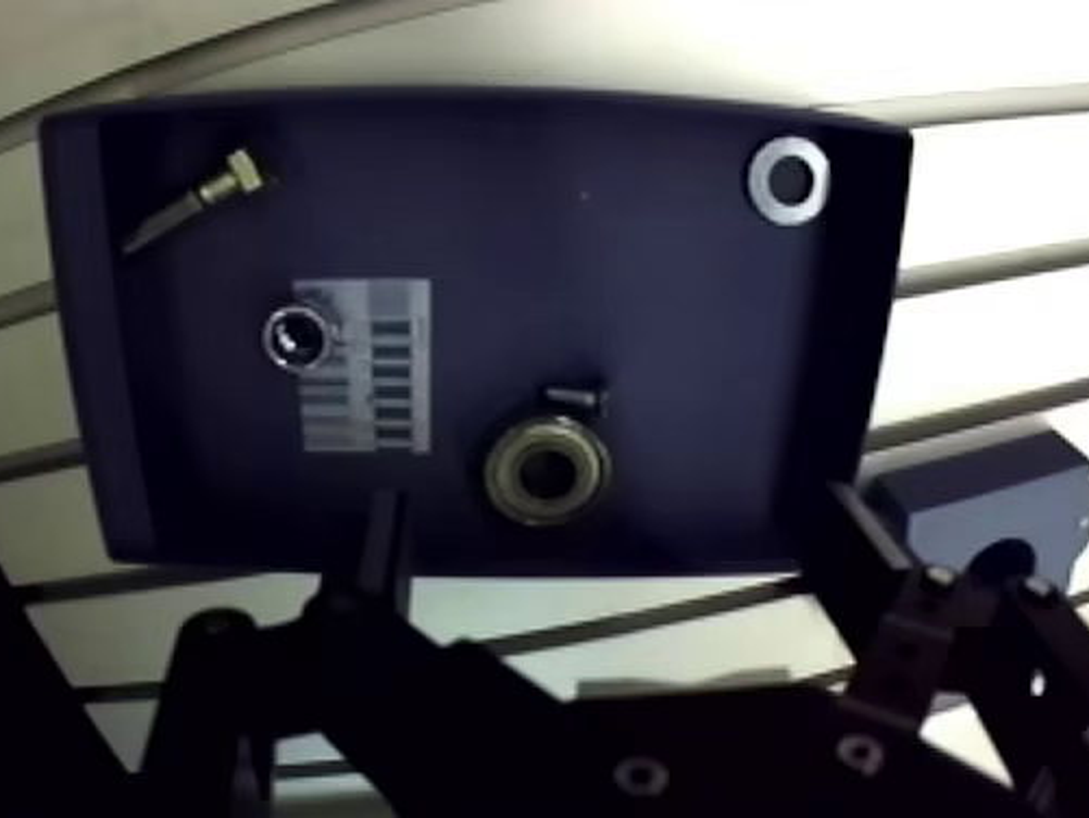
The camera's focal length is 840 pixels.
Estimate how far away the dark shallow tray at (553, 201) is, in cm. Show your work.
True size ≈ 12.8 cm
Opposite edges: (470, 573), (476, 93)
Size in pixels = √((476 - 470)² + (573 - 93)²) = 480 px
Depth = focal length · true size / size in pixels = 840 · 12.8 / 480 = 22.4 cm
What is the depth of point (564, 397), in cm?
22.1
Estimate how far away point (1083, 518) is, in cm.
24.0
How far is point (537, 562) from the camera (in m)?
0.23
